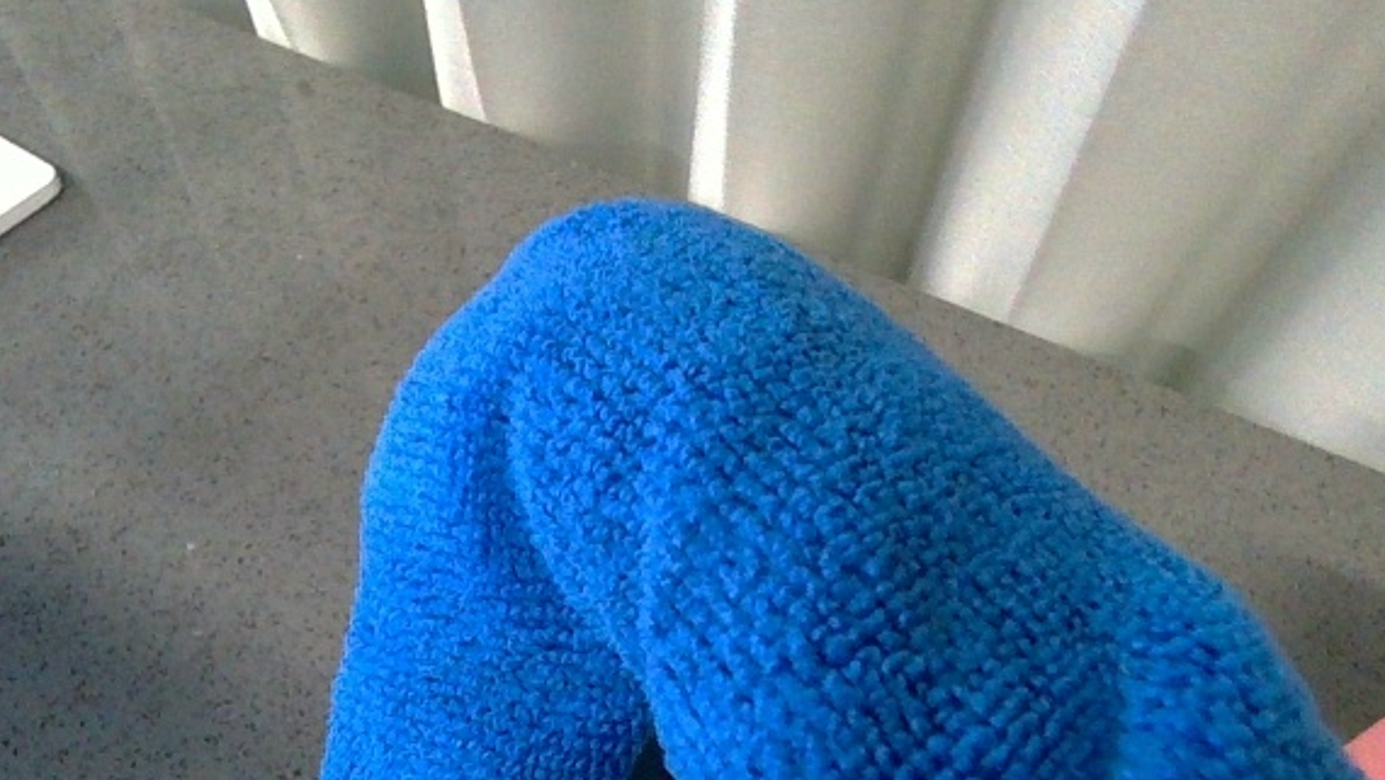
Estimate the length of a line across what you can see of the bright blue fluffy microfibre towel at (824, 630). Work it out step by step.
Actual size ≈ 8.4 cm
Opposite edges: (351, 630), (1264, 630)
Size in pixels = 1264 − 351 = 913 px
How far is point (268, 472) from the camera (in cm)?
42.6
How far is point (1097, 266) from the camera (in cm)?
43.9
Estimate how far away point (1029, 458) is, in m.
0.077
